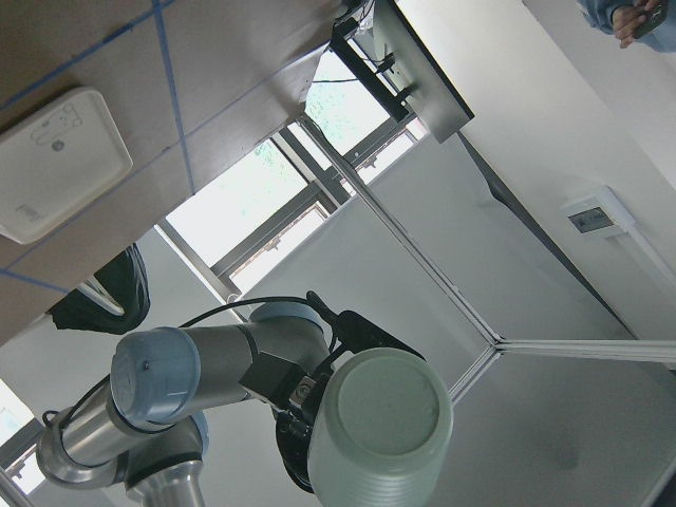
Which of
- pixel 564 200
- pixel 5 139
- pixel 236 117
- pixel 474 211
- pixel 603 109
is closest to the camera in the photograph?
pixel 5 139

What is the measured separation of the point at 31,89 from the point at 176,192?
667 millimetres

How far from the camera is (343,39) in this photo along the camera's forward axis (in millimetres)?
1182

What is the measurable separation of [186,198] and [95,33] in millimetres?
782

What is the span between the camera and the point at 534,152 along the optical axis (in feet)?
8.376

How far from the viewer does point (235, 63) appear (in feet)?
2.794

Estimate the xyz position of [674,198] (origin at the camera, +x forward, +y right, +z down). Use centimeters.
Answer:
(205.8, 141.8, -24.3)

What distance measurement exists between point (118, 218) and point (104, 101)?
473 mm

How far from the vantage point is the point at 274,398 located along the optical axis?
33.8 cm

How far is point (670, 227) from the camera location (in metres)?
2.174

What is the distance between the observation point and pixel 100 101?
643 mm

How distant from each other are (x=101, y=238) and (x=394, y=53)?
2.564ft

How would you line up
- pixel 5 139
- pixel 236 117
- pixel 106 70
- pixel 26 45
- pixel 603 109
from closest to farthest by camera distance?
pixel 26 45, pixel 5 139, pixel 106 70, pixel 236 117, pixel 603 109

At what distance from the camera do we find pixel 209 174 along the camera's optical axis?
1282mm

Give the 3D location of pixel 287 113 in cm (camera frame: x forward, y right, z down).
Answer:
(133.0, -13.6, -38.6)

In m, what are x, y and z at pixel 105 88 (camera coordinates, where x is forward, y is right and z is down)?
(0.642, -0.306, -0.220)

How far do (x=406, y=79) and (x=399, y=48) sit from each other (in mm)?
126

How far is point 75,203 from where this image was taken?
843 millimetres

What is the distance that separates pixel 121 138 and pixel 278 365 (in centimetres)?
59.4

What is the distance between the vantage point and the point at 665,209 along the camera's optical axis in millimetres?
2132

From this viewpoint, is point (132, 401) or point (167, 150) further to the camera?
point (167, 150)

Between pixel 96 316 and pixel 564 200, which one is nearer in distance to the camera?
pixel 96 316

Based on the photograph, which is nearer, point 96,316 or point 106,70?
point 106,70
